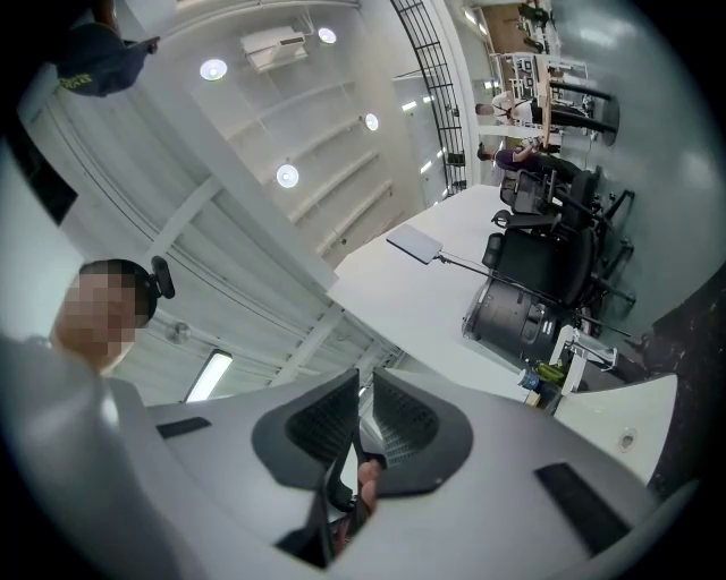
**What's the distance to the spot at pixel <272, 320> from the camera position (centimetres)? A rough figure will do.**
Its depth is about 181 centimetres.

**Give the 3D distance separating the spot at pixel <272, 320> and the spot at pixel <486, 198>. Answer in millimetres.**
Around 4478 millimetres.

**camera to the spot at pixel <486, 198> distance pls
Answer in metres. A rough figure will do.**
3.01 metres or so.

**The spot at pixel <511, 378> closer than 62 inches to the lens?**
yep

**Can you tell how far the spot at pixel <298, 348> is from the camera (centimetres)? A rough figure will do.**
Roughly 222 centimetres.

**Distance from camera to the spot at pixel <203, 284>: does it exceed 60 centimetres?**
yep

